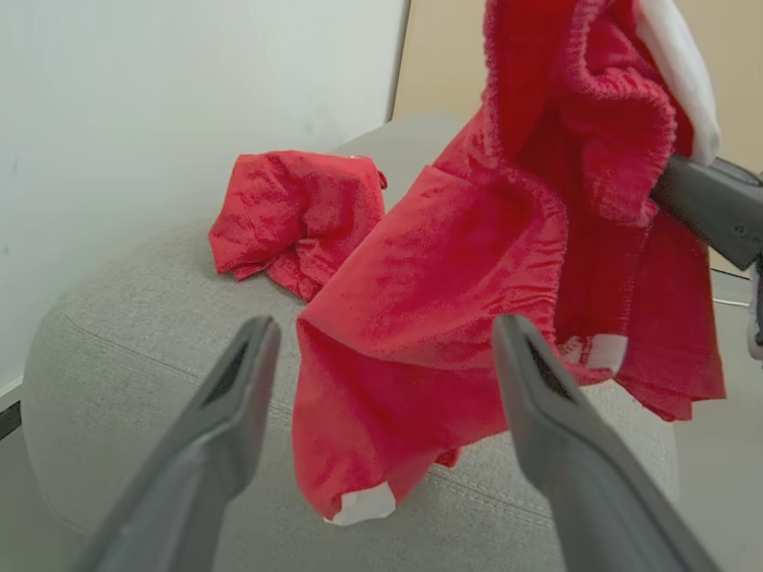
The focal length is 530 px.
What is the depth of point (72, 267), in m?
0.735
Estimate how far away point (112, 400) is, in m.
0.417
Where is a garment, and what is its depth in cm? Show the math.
Position in the image: (302, 204)
Opposite edges: (278, 282), (317, 154)
Apparent size = √((317 - 278)² + (282 - 154)²) = 134 px
True size ≈ 11.6 cm
Depth = focal length · true size / apparent size = 530 · 11.6 / 134 = 45.9 cm
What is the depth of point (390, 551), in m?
0.362
